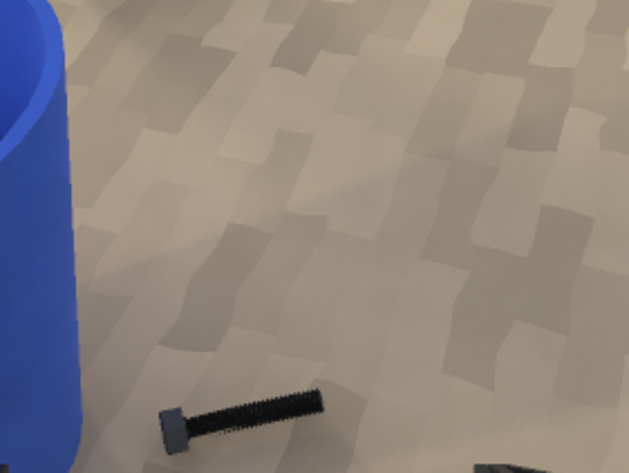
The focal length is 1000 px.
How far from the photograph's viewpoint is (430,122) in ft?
1.01

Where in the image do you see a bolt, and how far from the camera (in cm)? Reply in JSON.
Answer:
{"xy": [236, 418], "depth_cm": 22.4}

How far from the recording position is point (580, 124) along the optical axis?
30.8cm

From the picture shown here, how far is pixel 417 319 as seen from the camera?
25.3 cm

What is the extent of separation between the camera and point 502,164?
11.60 inches

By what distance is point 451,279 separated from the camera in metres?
0.26

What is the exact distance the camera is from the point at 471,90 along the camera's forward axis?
32.0 cm

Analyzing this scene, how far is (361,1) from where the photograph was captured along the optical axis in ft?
1.18
